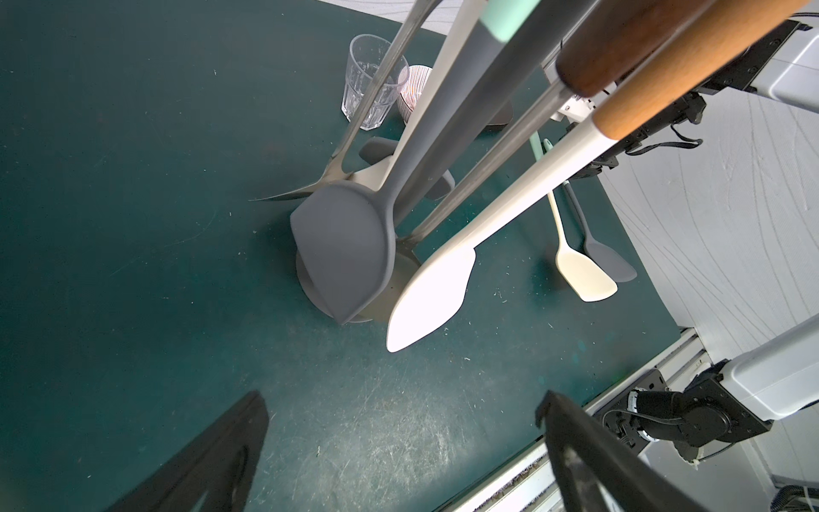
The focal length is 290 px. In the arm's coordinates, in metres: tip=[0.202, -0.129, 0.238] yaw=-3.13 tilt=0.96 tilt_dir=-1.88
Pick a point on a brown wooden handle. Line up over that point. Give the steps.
Brown wooden handle: pixel (735, 22)
Going straight down, the gripper lands at: (311, 394)
Gap right in the picture: about 0.045 m
Gap up in the picture: about 0.078 m
Picture right, in the arm's axes = (cos(yaw), sin(yaw)) = (cos(-3.13), sin(-3.13)) = (-1.000, -0.012)
Picture up, in the arm's axes = (-sin(yaw), cos(yaw)) = (0.012, -1.000)
Move = gap right * picture right + gap up * picture up = 0.045 * (-1.000, -0.012) + 0.078 * (0.012, -1.000) = (-0.044, -0.079) m
Target = tip + move = (0.202, -0.129) + (-0.044, -0.079) = (0.158, -0.208) m
Length of the move = sqrt((-0.044)^2 + (-0.079)^2) = 0.090 m
Already lined up (within 0.02 m)? 0.090 >= 0.02, so no
